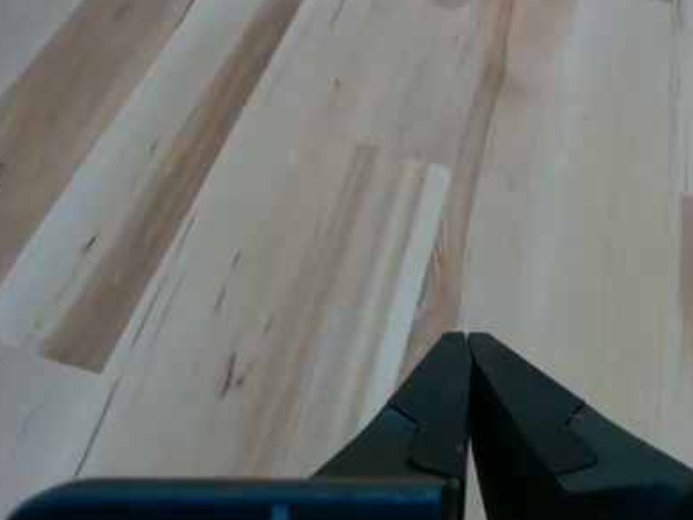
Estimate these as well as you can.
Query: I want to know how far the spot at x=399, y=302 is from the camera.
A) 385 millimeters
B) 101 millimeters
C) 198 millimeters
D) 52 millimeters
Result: C
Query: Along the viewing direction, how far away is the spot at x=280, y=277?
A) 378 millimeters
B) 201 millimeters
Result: B
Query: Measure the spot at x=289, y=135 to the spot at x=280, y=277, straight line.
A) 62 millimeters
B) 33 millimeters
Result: A
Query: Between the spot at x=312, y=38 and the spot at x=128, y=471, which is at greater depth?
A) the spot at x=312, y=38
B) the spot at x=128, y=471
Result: A
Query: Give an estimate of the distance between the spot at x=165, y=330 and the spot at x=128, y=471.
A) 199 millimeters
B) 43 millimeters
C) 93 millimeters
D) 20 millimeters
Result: B
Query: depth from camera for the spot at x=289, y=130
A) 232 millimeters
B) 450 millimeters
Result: A
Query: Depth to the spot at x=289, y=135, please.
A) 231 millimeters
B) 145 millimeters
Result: A
